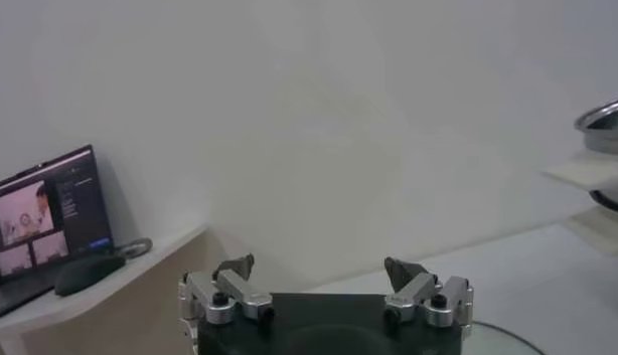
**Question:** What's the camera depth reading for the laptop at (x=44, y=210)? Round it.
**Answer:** The depth is 31 inches.

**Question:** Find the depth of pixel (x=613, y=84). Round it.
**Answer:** Close to 22 inches.

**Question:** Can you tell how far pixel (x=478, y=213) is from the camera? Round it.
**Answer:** Roughly 25 inches from the viewpoint.

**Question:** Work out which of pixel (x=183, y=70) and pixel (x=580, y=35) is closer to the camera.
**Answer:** Pixel (x=580, y=35) is nearer.

